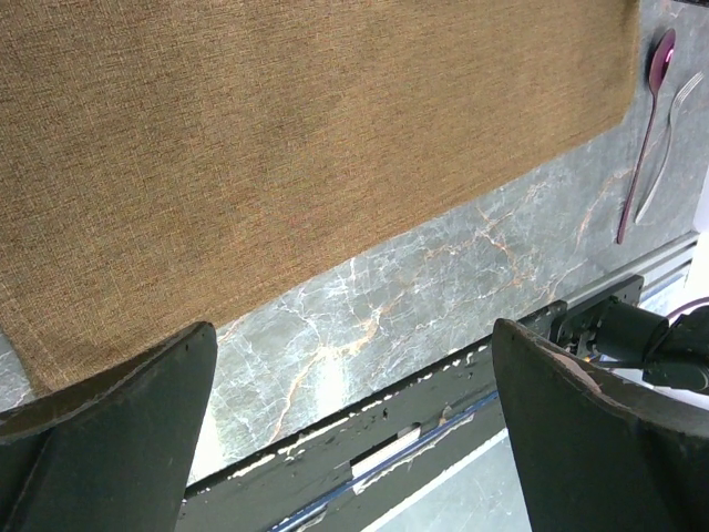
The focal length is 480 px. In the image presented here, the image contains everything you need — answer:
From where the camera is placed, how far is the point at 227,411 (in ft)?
0.851

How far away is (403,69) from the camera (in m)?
0.260

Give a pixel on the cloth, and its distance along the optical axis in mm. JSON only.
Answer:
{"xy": [269, 144], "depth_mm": 224}

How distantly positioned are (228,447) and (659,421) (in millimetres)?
241

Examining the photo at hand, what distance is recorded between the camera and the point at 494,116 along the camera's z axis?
1.050 ft

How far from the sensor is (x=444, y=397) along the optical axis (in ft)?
1.288

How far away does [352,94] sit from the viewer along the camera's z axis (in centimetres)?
24.5

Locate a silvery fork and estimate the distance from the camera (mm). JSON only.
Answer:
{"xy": [670, 128], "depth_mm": 516}

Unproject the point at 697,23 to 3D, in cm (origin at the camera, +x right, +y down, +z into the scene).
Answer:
(35.1, -24.8, 48.4)

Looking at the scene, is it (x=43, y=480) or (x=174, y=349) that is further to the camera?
(x=174, y=349)

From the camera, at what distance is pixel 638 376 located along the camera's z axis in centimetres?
49.7

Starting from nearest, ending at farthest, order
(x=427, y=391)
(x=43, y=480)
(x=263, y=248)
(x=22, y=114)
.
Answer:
1. (x=43, y=480)
2. (x=22, y=114)
3. (x=263, y=248)
4. (x=427, y=391)

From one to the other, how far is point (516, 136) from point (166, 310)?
26.3 cm

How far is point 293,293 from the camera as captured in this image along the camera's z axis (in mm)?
262

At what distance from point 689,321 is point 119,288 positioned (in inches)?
19.91

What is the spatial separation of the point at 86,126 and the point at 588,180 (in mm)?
409

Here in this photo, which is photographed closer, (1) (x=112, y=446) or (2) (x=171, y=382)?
(1) (x=112, y=446)

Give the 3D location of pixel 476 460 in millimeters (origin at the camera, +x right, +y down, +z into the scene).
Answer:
(118, 188, 460)

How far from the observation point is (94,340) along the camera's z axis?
20.2cm
